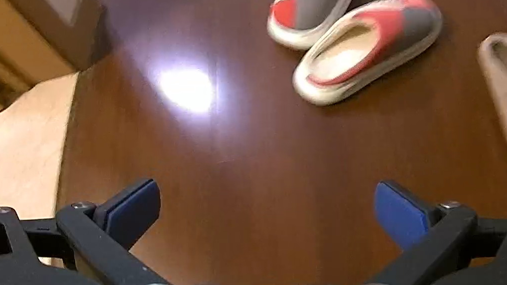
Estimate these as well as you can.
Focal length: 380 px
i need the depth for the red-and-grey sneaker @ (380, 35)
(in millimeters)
The red-and-grey sneaker @ (380, 35) sits 520 millimeters from the camera.
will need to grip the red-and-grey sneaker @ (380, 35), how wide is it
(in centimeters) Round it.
The real width of the red-and-grey sneaker @ (380, 35) is roughly 11 centimeters.
